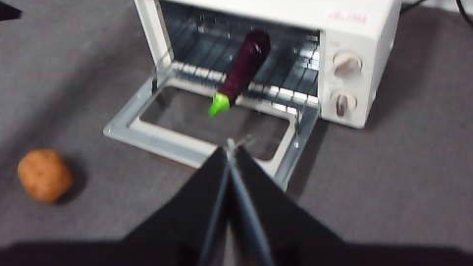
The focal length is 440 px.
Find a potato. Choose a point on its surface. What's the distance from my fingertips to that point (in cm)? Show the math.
Where the fingertips would meet: at (231, 156), depth ≈ 13.4 cm
Potato: at (45, 176), depth ≈ 61.4 cm
Forward = object depth − fingertip depth = 61.4 − 13.4 = 48.0 cm
Right of the fingertips ≈ -25.7 cm
Down from the fingertips ≈ 11.9 cm
Total distance = √(forward² + right² + down²) = √(48.0² + (-25.7)² + 11.9²) = 55.7 cm
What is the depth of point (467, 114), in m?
0.685
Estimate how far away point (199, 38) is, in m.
0.823
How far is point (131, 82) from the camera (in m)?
0.803
